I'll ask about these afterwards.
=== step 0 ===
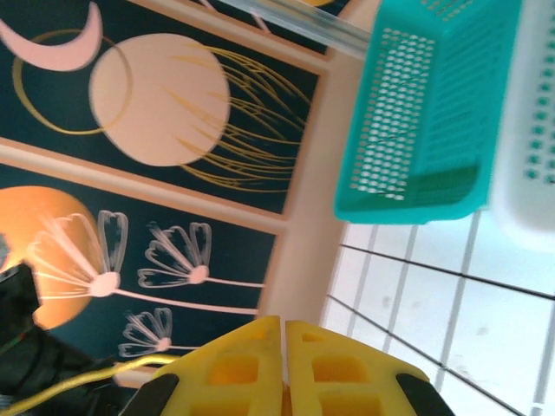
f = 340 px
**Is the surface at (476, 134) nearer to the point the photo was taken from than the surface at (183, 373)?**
No

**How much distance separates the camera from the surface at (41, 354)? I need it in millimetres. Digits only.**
229

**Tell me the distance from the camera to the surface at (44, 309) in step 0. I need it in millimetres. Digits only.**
607

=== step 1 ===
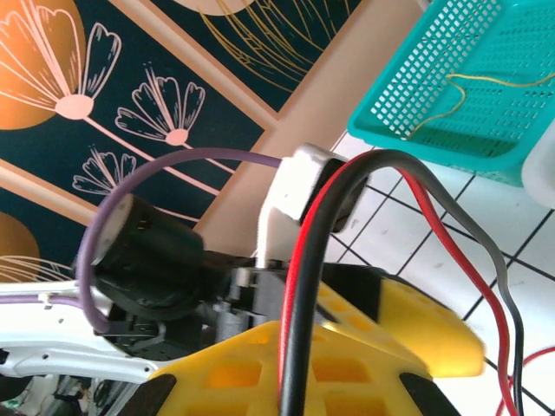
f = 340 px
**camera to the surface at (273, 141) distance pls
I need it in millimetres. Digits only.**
719

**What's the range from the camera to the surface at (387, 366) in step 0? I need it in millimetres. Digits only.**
65

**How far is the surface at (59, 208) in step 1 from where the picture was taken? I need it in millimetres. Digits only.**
612

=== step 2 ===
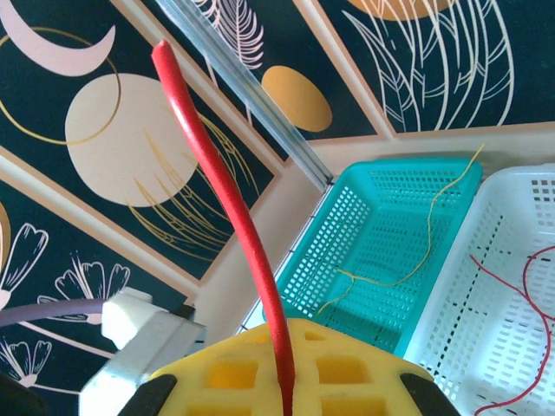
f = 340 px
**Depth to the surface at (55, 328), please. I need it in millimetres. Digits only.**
610

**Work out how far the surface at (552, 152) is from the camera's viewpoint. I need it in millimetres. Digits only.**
484

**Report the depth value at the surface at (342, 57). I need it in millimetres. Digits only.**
563

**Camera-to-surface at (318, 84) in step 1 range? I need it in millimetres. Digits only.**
712

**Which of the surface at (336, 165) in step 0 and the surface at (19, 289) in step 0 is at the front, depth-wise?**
surface at (19, 289) in step 0

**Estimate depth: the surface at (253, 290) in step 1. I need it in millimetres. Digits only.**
177

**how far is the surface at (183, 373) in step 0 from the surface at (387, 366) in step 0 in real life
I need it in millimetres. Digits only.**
39

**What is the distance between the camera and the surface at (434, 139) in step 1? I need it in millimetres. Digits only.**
501

